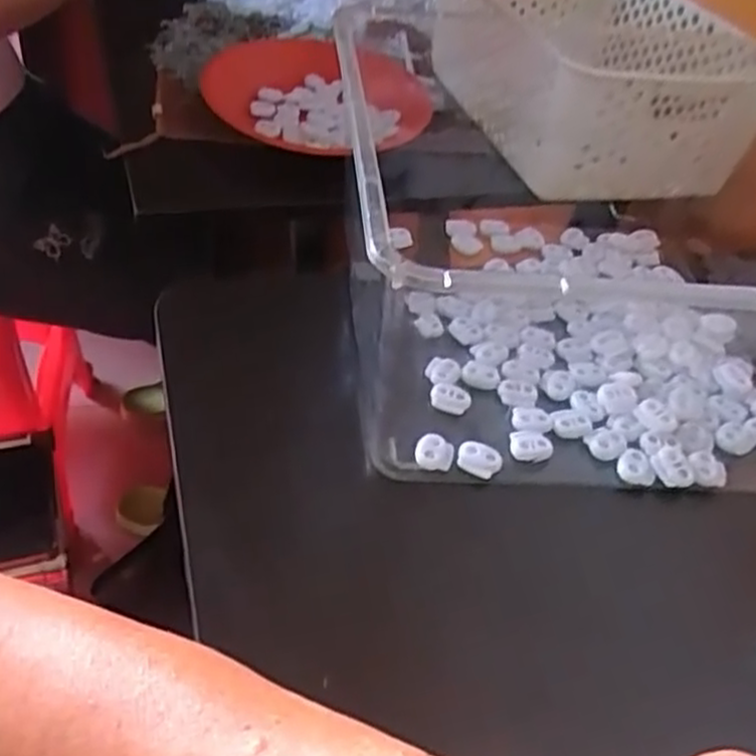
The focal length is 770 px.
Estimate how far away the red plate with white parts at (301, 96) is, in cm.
68.9
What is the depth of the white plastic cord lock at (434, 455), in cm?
40.4
